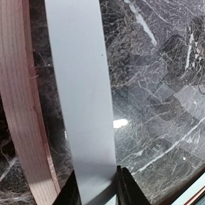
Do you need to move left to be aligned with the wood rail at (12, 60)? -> yes
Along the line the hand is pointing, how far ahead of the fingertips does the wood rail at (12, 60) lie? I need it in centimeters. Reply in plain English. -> The gripper's remaining advance to be level with the wood rail at (12, 60) is 2.2 cm.
